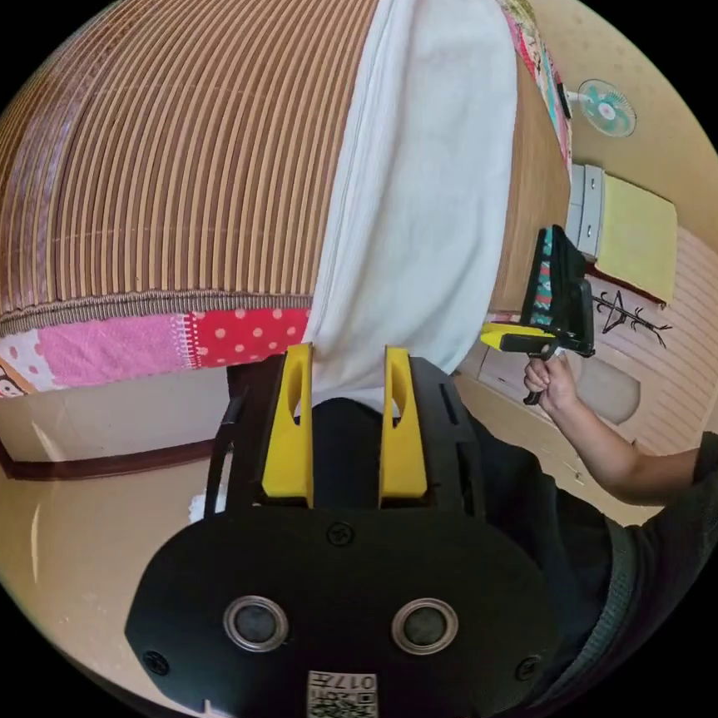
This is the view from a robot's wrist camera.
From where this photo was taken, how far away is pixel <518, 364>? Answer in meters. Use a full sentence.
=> Pixel <518, 364> has a depth from the camera of 2.174 m.
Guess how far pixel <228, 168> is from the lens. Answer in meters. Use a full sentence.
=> As far as I can tell, pixel <228, 168> is 0.122 m from the camera.
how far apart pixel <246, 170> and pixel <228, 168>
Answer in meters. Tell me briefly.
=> Straight-line distance, pixel <246, 170> to pixel <228, 168>: 0.015 m.
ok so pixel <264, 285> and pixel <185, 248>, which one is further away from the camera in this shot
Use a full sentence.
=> Checking pixel <264, 285> against pixel <185, 248>, the farther from the camera turns out to be pixel <264, 285>.
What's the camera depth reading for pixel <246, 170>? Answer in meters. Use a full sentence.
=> The depth at pixel <246, 170> is 0.130 m.
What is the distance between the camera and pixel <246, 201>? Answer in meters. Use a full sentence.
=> Pixel <246, 201> is at a depth of 0.145 m.
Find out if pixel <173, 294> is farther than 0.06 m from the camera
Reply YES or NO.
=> YES
